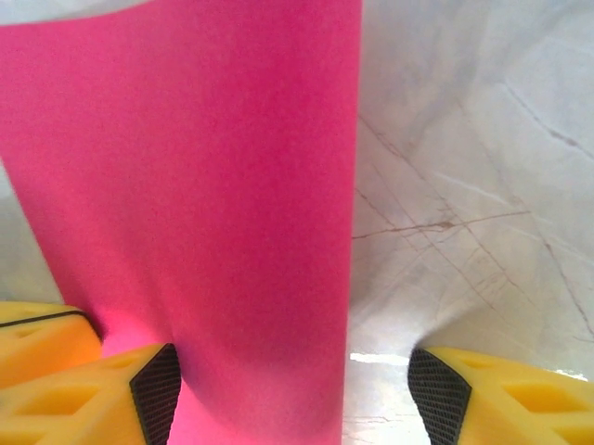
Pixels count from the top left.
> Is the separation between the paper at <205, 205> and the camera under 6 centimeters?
no
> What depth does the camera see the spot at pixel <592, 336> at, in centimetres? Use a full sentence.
The spot at pixel <592, 336> lies at roughly 7.6 centimeters from the camera.
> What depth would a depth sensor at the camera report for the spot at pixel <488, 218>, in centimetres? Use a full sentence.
Relative to the camera, the spot at pixel <488, 218> sits at a depth of 6.9 centimeters.
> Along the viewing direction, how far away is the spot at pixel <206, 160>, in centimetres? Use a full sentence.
The picture puts the spot at pixel <206, 160> at a depth of 7.4 centimeters.
